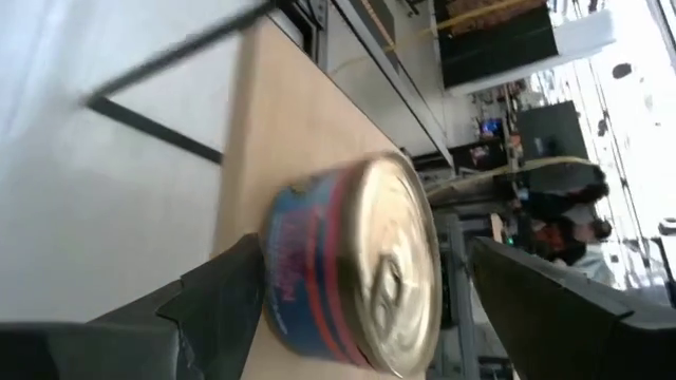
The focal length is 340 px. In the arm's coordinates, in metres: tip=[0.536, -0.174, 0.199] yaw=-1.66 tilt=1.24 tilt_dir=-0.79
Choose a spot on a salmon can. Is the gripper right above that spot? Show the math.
Salmon can: at (353, 267)
Spot straight below the gripper: (371, 251)
Error right in the image: about -0.005 m
Error up in the image: about -0.007 m
Image right, in the arm's axes = (cos(yaw), sin(yaw)) = (cos(-1.66), sin(-1.66)) = (-0.089, -0.996)
Image up, in the arm's axes = (-sin(yaw), cos(yaw)) = (0.996, -0.089)
Move = error right * image right + error up * image up = -0.005 * (-0.089, -0.996) + (-0.007) * (0.996, -0.089) = (-0.007, 0.006) m
New position = tip + move = (0.536, -0.174) + (-0.007, 0.006) = (0.529, -0.168) m
Length of the move = sqrt((-0.007)^2 + 0.006^2) = 0.009 m
Lined up (within 0.02 m)? 0.009 < 0.02, so yes
